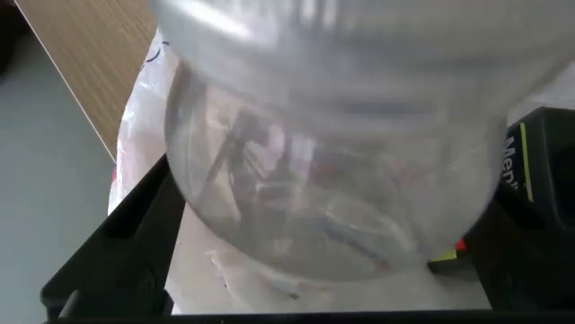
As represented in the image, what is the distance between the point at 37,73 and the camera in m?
1.089

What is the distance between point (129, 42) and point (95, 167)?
2.715 feet

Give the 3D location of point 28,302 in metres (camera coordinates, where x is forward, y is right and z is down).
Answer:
(0.775, -0.690, 0.380)

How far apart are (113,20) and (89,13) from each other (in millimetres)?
27

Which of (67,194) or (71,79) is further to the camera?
(67,194)

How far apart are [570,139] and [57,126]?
4.139 ft

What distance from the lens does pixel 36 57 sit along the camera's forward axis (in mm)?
1120

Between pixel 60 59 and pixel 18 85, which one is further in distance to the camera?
pixel 18 85

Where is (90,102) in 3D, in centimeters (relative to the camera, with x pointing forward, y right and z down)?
(24.0, -16.2, -4.8)

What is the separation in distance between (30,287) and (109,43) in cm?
87.8

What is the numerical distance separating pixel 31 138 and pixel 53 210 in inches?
11.41

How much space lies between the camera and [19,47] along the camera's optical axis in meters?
1.070

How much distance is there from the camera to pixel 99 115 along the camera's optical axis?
23.4 cm

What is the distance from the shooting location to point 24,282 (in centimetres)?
79.6

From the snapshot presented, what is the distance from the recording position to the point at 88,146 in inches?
38.01

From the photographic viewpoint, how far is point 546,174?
114 mm

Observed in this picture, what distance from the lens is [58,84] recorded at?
1.062 meters

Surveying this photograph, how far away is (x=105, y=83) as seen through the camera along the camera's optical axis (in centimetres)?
24.7

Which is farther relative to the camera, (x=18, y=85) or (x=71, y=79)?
(x=18, y=85)

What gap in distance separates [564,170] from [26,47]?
5.035 ft

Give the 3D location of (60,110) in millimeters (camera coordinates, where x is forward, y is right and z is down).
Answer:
(1021, -796, -177)
